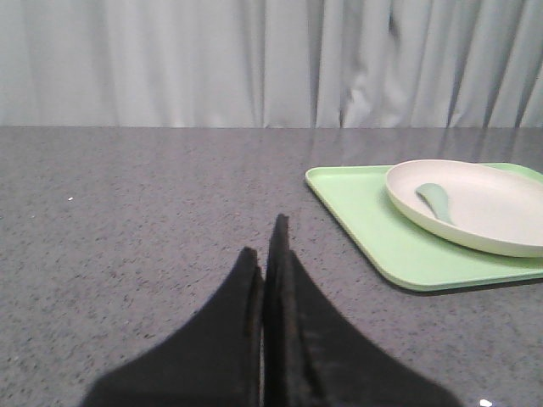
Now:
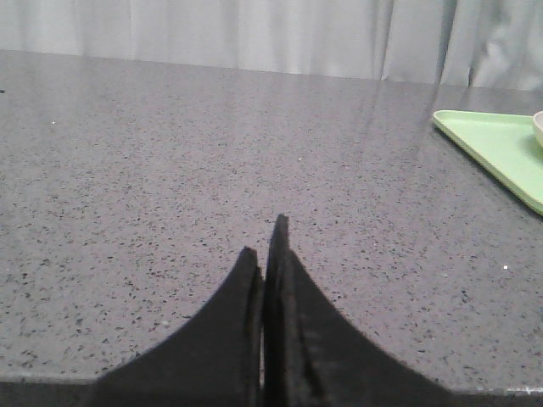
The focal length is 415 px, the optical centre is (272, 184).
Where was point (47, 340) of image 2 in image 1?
out of view
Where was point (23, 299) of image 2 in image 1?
out of view
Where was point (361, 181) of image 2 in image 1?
hidden
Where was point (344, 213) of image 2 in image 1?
hidden
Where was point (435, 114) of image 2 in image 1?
[307, 173]
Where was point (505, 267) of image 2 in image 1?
hidden
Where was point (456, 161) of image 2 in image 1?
[324, 226]
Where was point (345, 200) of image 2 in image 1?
hidden
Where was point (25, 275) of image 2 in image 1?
out of view
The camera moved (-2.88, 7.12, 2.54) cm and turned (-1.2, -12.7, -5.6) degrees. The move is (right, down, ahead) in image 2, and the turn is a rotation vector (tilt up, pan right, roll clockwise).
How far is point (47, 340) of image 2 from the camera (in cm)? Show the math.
In image 1: out of view, so can't triangulate
Depth ≈ 18.7 cm
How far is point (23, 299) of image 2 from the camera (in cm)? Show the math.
In image 1: out of view, so can't triangulate
Depth ≈ 20.8 cm
